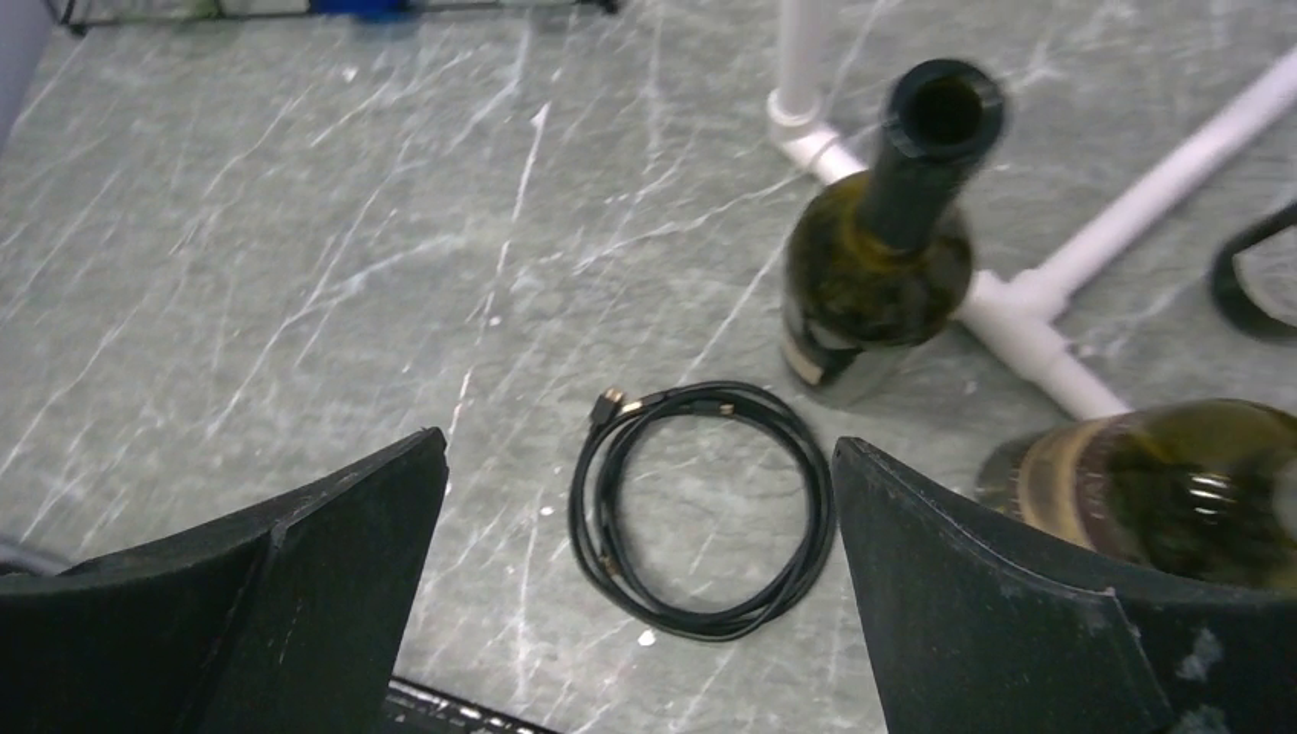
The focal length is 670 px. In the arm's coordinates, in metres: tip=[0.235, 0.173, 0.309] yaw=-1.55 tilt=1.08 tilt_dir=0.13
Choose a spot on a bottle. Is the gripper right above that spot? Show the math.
Bottle: pixel (880, 248)
Spot straight below the gripper: (741, 483)
Gap right in the picture: about 0.066 m
Gap up in the picture: about 0.072 m
Picture right, in the arm's axes = (cos(yaw), sin(yaw)) = (cos(-1.55), sin(-1.55)) = (0.021, -1.000)
Picture up, in the arm's axes = (-sin(yaw), cos(yaw)) = (1.000, 0.021)
Move = gap right * picture right + gap up * picture up = 0.066 * (0.021, -1.000) + 0.072 * (1.000, 0.021) = (0.073, -0.064) m
New position = tip + move = (0.235, 0.173) + (0.073, -0.064) = (0.308, 0.109) m
Distance to move = sqrt(0.073^2 + (-0.064)^2) = 0.097 m
Lined up (within 0.02 m)? 0.097 >= 0.02, so no
